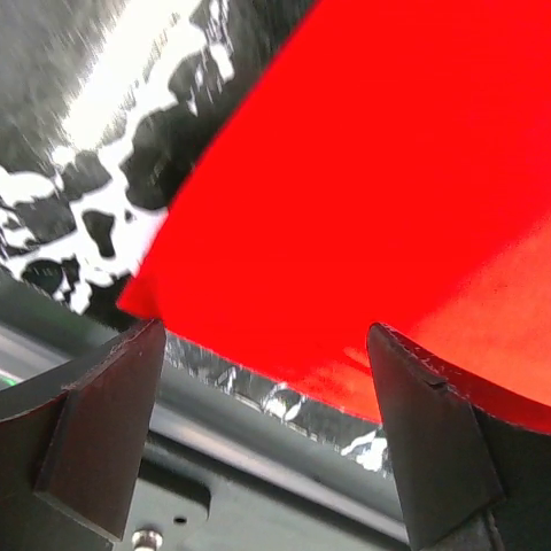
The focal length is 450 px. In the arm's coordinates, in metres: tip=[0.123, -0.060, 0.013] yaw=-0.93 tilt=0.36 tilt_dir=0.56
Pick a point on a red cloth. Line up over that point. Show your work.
Red cloth: at (423, 175)
Where the gripper would land: (264, 325)
Gap right in the image ≈ 0.046 m
Gap up in the image ≈ 0.054 m
Image right, in the arm's axes = (cos(yaw), sin(yaw)) = (cos(-0.93), sin(-0.93)) = (0.598, -0.802)
Image up, in the arm's axes = (-sin(yaw), cos(yaw)) = (0.802, 0.598)
Move = gap right · image right + gap up · image up = 0.046 · (0.598, -0.802) + 0.054 · (0.802, 0.598) = (0.071, -0.005) m
Goal = tip + move = (0.123, -0.060) + (0.071, -0.005) = (0.194, -0.065) m
Distance to move = √(0.071² + (-0.005)²) = 0.071 m
Lined up to begin with (within 0.02 m)? 0.071 ≥ 0.02, so no
